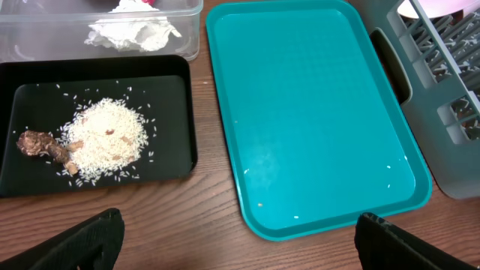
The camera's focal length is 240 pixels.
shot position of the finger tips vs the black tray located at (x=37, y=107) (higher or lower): lower
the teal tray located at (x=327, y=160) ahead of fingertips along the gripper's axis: 25.3 cm
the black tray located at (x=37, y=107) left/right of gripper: left
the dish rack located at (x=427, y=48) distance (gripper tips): 44.6 cm
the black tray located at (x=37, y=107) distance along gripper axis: 26.0 cm
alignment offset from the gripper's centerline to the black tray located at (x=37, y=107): 29.4 cm to the left, then 4.5 cm down
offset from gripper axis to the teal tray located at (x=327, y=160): 13.5 cm to the right, then 12.8 cm down
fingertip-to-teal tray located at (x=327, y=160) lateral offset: 13.5 cm to the right
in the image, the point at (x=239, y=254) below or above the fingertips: below
